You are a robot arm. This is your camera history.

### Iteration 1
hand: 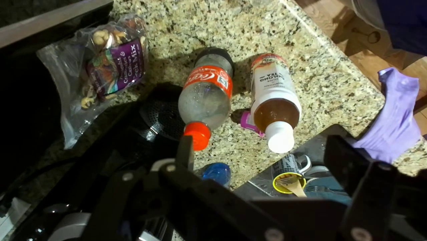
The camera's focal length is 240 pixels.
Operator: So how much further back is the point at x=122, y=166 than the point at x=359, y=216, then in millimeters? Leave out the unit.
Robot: 284

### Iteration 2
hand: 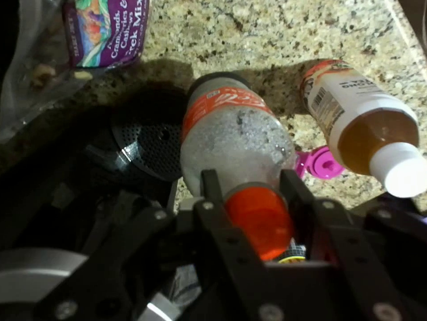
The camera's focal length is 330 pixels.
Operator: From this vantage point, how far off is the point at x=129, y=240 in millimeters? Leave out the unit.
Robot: 103
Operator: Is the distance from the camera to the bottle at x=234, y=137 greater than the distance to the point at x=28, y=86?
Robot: no
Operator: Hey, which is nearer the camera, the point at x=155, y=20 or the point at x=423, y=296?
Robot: point at x=423, y=296
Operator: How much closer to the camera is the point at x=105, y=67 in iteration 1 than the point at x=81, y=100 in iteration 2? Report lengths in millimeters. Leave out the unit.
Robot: 66
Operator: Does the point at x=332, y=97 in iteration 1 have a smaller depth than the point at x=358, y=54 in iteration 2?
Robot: no
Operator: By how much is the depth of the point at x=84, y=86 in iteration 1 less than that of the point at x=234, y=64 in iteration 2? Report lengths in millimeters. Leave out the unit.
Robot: 51
